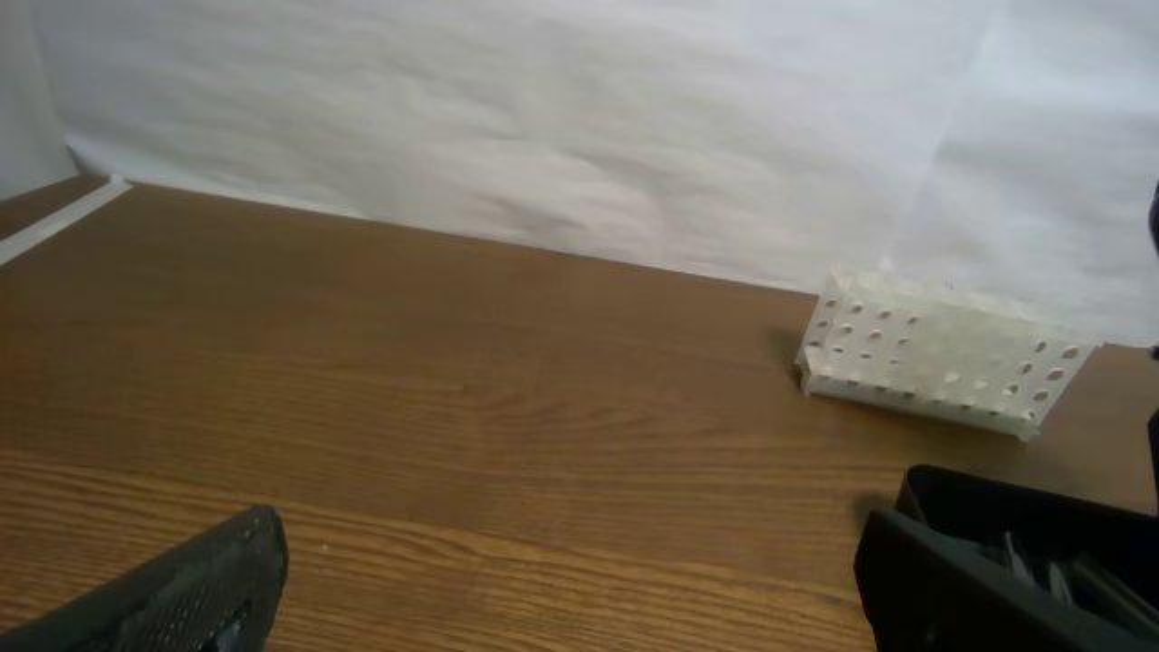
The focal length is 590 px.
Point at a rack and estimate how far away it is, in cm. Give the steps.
Location: (940, 354)
Edges: (808, 326), (1069, 380)
Span in the image = √((1069 - 808)² + (380 - 326)²) = 267 px
Physical span ≈ 19.6 cm
Depth = focal length × physical span / span in the image = 590 × 19.6 / 267 = 43.3 cm
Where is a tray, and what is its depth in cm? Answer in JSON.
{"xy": [1042, 533], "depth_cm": 34.1}
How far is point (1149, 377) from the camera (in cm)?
57.6
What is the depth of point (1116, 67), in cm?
50.9
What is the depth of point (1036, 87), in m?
0.52
